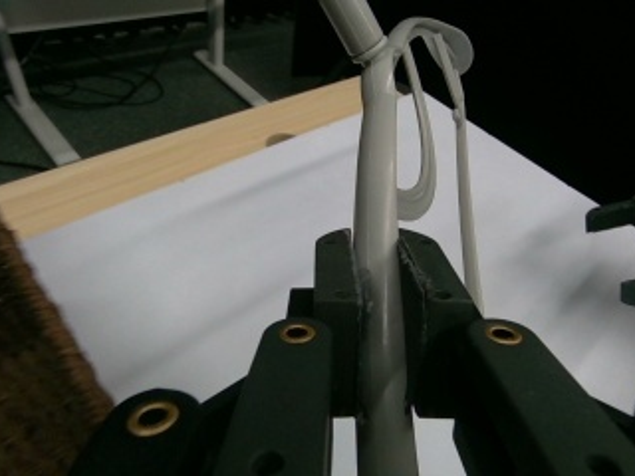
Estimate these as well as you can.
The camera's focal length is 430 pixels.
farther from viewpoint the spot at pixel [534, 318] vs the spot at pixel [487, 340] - The spot at pixel [534, 318].
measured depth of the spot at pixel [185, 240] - 38.6 centimeters.
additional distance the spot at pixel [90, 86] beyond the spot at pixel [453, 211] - 127.3 centimeters.
